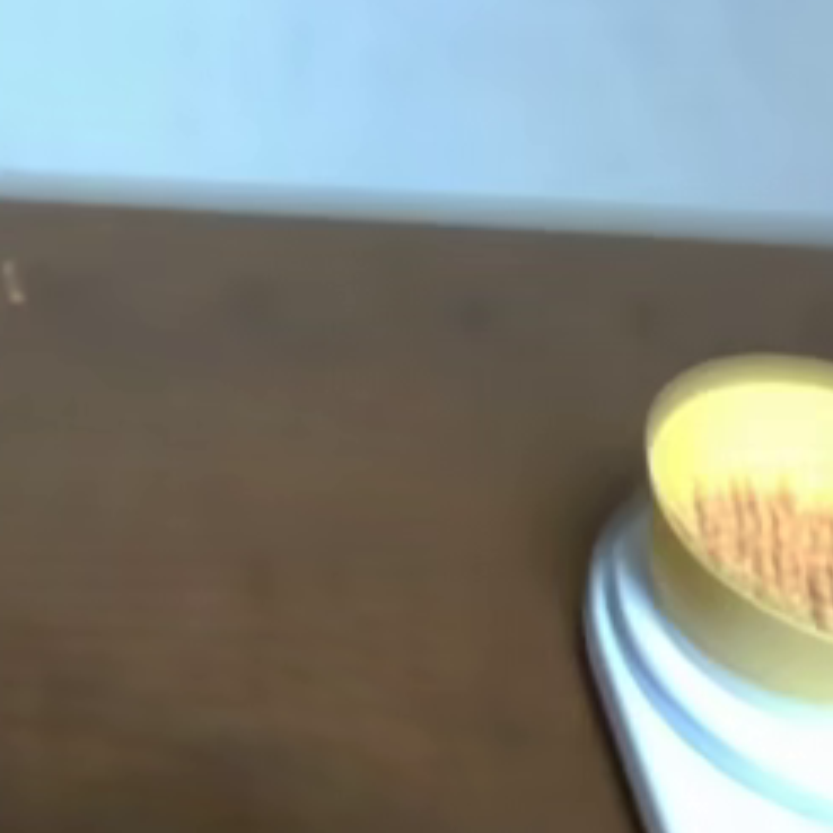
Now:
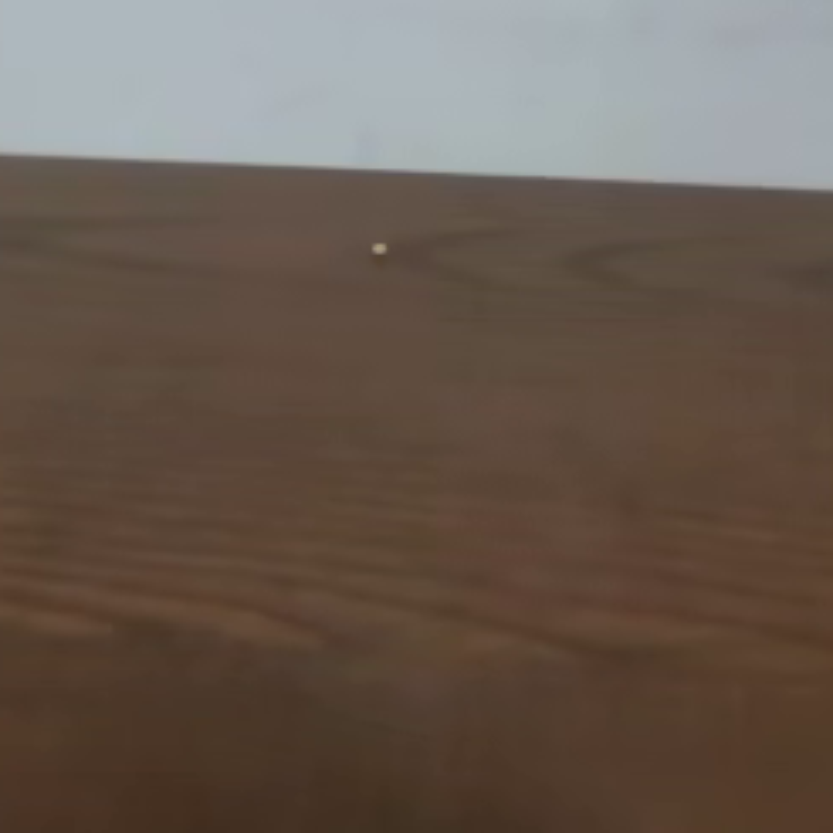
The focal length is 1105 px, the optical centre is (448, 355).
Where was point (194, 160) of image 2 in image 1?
out of view
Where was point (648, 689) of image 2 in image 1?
[264, 789]
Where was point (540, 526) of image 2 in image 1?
[166, 613]
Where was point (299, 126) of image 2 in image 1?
out of view
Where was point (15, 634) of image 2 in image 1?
out of view
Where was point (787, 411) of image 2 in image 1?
[426, 466]
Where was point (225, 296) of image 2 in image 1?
out of view
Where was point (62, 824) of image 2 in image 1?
out of view
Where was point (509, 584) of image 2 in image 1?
[129, 683]
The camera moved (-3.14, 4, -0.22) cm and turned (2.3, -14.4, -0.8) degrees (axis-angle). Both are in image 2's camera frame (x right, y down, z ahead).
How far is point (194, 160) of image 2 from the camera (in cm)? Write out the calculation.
Same point in image 1: out of view, so can't triangulate
Depth ≈ 60.9 cm
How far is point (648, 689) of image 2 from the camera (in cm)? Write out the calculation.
Same point in image 1: (264, 789)
Lens distortion: small
With the camera's turn undone = (264, 789) rotated by (-2.3, 14.4, 0.8) degrees = (537, 836)
Disparity in y = 836 − 689 = 147 px
Pixels from centre = 836 − 355 = 481 px
Depth = (focal length × move down − pixels from centre × move ahead) ÷ disparity = (1105 × 4 − 481 × (-0.22)) ÷ 147 = (4420 − (-105.82)) ÷ 147 = 4525.82 ÷ 147 = 30.8 cm
